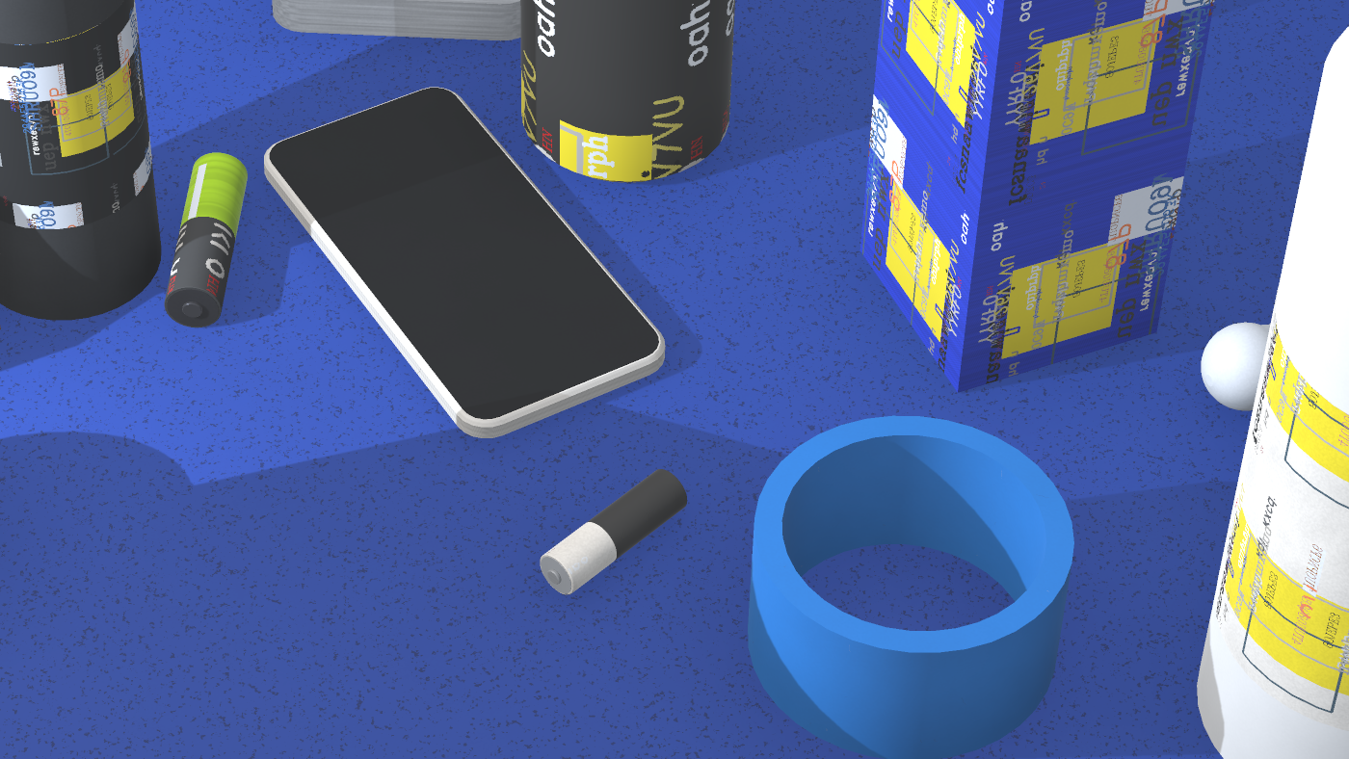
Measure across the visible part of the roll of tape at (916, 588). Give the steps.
True size ≈ 9.0 cm
Opposite edges: (751, 565), (1064, 610)
Size in the image = sqrt((1064 - 751)^2 + (610 - 565)^2) = 316 px
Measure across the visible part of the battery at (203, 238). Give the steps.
True size ≈ 1.8 cm
Opposite edges: (180, 234), (233, 245)
Size in the image = sqrt((233 - 180)^2 + (245 - 234)^2) = 54 px
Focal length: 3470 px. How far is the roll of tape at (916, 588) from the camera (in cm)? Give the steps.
Depth = focal length * true size / size in the image = 3470 * 9.0 / 316 = 98.8 cm
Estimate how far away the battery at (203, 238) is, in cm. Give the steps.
Depth = focal length * true size / size in the image = 3470 * 1.8 / 54 = 115.7 cm
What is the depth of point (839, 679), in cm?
98.1
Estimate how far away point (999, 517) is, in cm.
103.0
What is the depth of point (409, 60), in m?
1.212
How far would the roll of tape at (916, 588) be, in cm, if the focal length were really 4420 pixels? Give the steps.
Depth = focal length * true size / size in the image = 4420 * 9.0 / 316 = 125.9 cm
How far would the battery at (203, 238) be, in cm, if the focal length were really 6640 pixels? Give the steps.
Depth = focal length * true size / size in the image = 6640 * 1.8 / 54 = 221.3 cm
